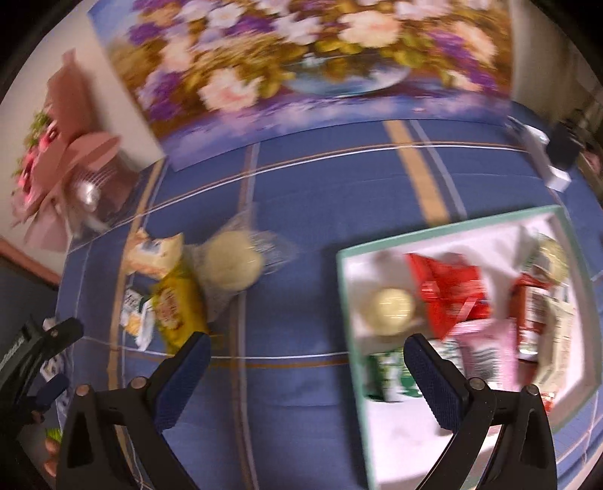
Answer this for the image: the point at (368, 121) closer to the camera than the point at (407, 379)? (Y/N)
N
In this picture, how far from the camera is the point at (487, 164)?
21.2 cm
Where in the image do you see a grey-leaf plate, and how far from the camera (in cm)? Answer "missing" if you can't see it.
missing
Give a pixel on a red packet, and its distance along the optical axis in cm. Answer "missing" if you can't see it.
(452, 294), 13.0 cm
